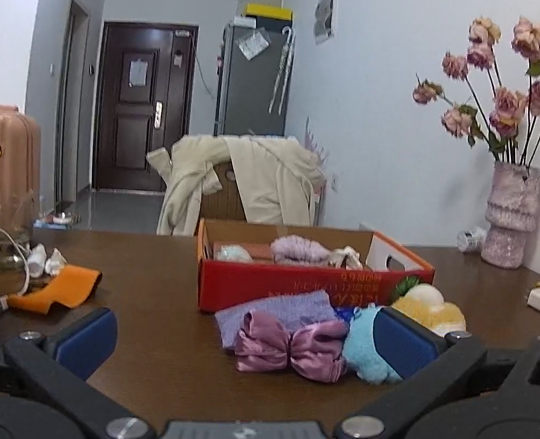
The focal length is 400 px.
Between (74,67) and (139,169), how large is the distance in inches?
60.06

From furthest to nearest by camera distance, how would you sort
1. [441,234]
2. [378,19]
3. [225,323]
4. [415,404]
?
[378,19] > [441,234] > [225,323] > [415,404]

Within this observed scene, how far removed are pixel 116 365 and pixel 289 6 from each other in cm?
352.6

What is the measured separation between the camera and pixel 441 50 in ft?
3.966

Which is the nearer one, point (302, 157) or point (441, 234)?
point (441, 234)

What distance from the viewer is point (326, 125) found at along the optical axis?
2334 millimetres

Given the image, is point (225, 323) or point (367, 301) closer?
point (225, 323)

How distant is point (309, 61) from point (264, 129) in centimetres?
76.2

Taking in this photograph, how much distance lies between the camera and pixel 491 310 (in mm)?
587

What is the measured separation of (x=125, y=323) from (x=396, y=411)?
437 mm

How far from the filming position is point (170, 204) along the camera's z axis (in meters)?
1.260

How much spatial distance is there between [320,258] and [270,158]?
72.5 cm

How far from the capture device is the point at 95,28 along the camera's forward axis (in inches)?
156.83

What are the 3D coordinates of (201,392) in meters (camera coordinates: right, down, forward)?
(-0.062, 0.161, 0.346)

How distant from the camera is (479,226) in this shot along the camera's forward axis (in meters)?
1.047

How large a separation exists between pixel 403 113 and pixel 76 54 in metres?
3.595

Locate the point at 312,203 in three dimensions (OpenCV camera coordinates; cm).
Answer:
(14.3, -5.6, 136.7)

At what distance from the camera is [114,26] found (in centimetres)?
424.0

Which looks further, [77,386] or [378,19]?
[378,19]

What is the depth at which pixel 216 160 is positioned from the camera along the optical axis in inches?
52.12

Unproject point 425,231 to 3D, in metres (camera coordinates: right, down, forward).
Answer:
(0.537, 0.041, 1.324)

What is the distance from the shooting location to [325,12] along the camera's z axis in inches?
89.98

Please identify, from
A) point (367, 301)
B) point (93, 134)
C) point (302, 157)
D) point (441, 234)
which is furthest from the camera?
point (93, 134)
